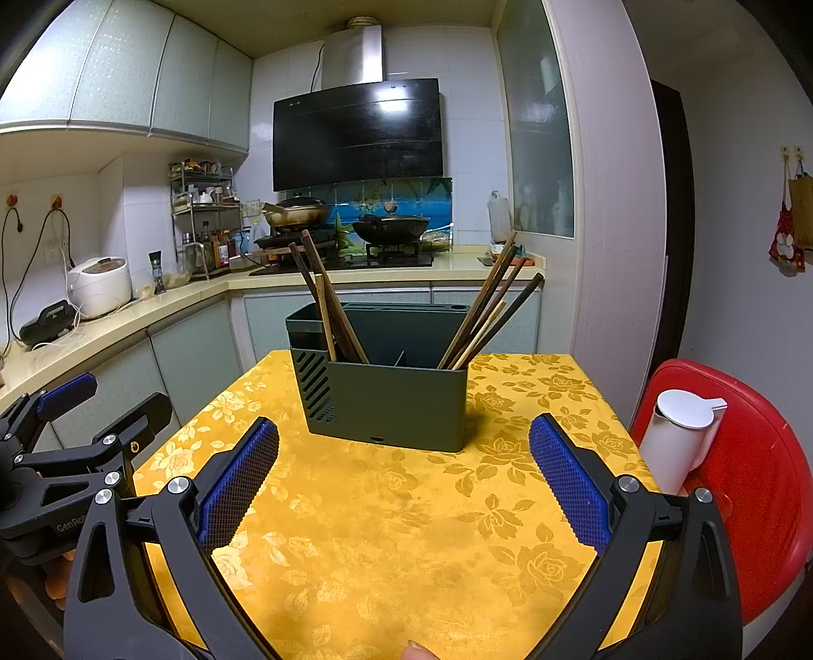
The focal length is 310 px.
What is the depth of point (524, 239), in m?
1.218
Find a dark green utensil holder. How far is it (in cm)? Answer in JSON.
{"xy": [410, 404], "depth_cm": 34.4}
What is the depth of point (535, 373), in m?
0.531
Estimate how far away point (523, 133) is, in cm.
105.4
